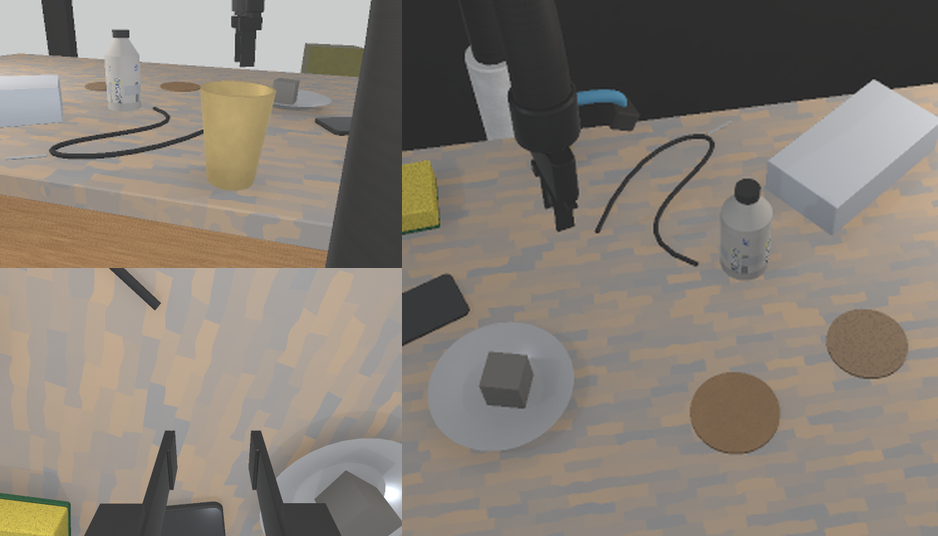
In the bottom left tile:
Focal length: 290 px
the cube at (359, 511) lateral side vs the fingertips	right
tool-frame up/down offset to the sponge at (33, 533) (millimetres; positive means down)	127
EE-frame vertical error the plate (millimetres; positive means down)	88
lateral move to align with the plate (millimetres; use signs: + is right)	151
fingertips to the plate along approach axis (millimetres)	107
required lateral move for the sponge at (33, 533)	left
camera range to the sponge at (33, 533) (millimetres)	254
